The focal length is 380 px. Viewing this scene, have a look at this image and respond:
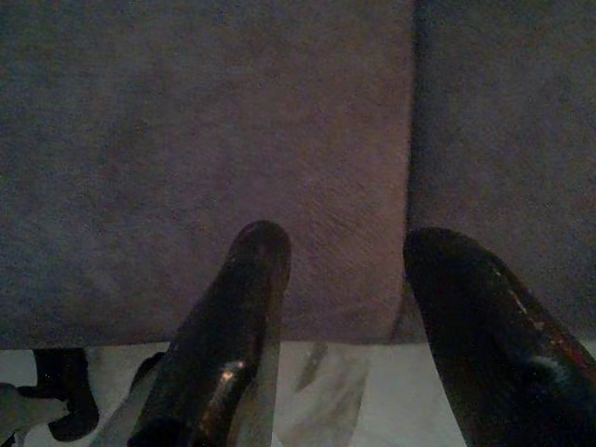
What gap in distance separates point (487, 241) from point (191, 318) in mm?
220

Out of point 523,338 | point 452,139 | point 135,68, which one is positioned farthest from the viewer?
point 452,139

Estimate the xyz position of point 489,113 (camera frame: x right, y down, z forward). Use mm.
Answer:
(114, -63, 220)

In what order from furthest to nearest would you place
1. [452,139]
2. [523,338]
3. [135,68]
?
[452,139] → [135,68] → [523,338]

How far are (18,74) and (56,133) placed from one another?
0.033 meters

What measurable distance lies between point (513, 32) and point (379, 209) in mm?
128

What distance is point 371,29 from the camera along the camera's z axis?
0.214 metres

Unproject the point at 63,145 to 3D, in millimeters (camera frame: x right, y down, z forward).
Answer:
(-121, -38, 192)

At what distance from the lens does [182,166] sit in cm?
20.1

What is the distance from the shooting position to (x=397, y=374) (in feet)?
2.180

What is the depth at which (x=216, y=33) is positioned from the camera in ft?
0.641

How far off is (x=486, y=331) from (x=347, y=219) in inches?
6.50

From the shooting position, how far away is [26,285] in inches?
8.52

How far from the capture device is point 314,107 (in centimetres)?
20.8

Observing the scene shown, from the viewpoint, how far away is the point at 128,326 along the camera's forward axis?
0.243 metres

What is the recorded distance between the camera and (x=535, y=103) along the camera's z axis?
0.216m

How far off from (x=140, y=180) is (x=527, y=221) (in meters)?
0.228

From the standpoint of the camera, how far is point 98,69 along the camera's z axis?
0.621 feet

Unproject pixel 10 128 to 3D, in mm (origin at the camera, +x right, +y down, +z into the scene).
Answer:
(-146, -46, 189)

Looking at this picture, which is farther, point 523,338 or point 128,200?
point 128,200

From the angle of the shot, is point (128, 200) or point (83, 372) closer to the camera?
point (128, 200)

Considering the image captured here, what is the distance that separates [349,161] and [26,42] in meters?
0.178

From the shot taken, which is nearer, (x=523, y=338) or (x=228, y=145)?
(x=523, y=338)
